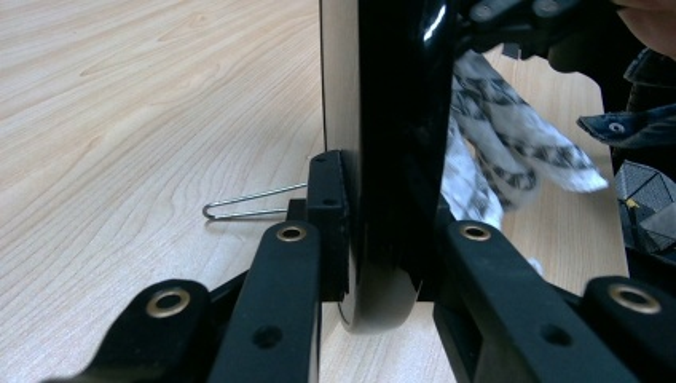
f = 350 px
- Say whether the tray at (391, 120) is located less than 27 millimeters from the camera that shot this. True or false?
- false
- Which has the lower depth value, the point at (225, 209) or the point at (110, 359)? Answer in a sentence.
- The point at (110, 359) is nearer the lens.
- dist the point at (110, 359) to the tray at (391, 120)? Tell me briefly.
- Best guess: 57 millimeters.
